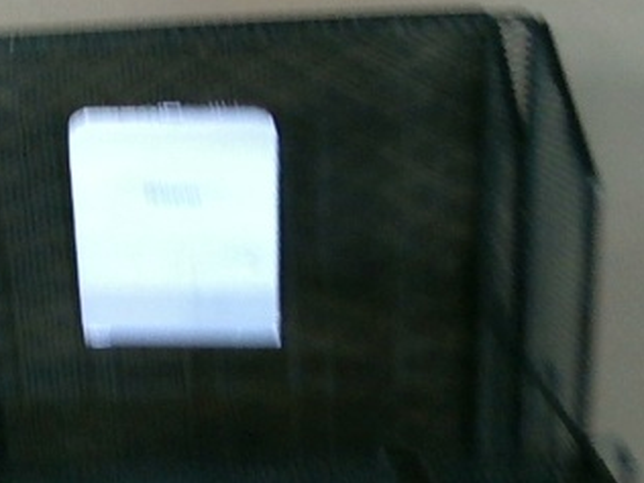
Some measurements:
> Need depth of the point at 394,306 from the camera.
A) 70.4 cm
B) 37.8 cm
B
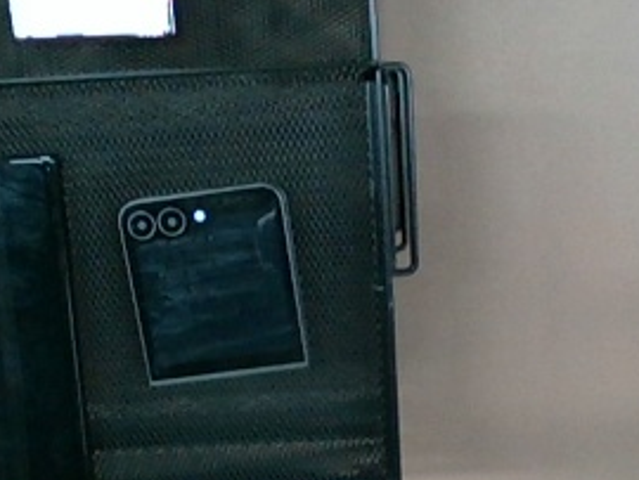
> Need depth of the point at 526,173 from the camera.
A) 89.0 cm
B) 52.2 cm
B
